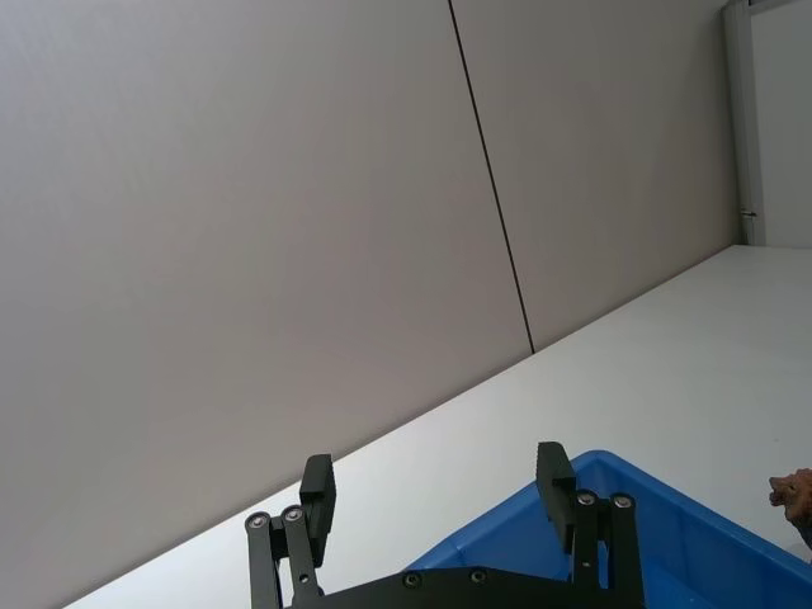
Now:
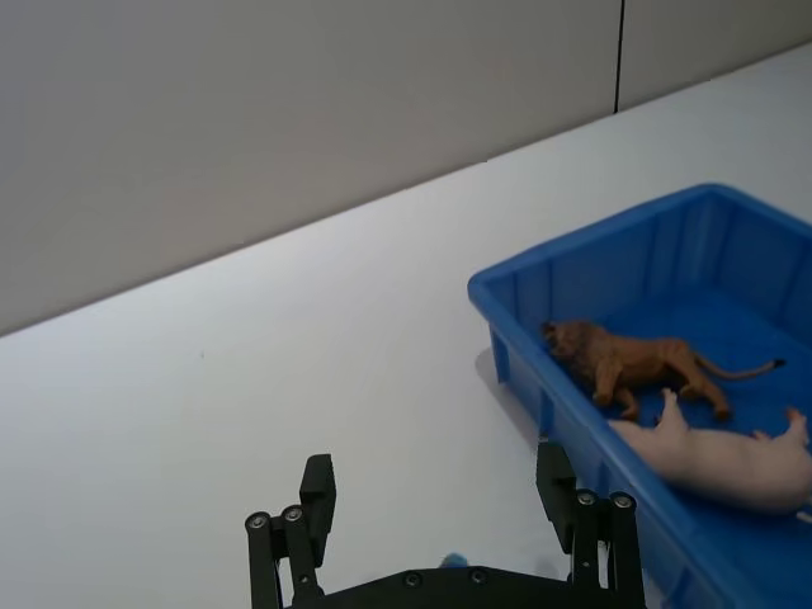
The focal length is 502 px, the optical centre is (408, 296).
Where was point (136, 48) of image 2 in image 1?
[93, 378]
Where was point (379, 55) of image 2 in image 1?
[311, 345]
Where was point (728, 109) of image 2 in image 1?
[624, 340]
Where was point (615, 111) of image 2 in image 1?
[533, 351]
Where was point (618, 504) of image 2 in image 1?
on the gripper
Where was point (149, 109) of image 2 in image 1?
[101, 425]
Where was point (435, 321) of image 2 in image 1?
out of view
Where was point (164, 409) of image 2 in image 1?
out of view
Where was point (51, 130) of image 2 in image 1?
[4, 460]
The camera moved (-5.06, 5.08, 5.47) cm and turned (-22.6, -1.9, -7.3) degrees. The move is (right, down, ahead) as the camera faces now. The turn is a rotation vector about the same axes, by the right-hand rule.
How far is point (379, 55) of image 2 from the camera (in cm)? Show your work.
In image 1: (311, 345)
Lens distortion: small
With the camera's turn undone = (311, 345) rotated by (22.6, 1.9, 7.3) degrees = (332, 131)
Parallax in y = 131 - 55 = 76 px
Pixels from centre = 131 - 296 = -165 px
Depth = (focal length * move down - pixels from centre * move ahead) / parallax = (502 * 5.08 - (-165) * 5.47) / 76 = (2550.16 - (-902.55)) / 76 = 3452.71 / 76 = 45.4 cm
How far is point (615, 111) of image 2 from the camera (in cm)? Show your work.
In image 1: (533, 351)
Lens distortion: small
With the camera's turn undone = (533, 351) rotated by (22.6, 1.9, 7.3) degrees = (560, 167)
Parallax in y = 167 - 111 = 56 px
Pixels from centre = 167 - 296 = -129 px
Depth = (focal length * move down - pixels from centre * move ahead) / parallax = (502 * 5.08 - (-129) * 5.47) / 56 = (2550.16 - (-705.63)) / 56 = 3255.79 / 56 = 58.1 cm
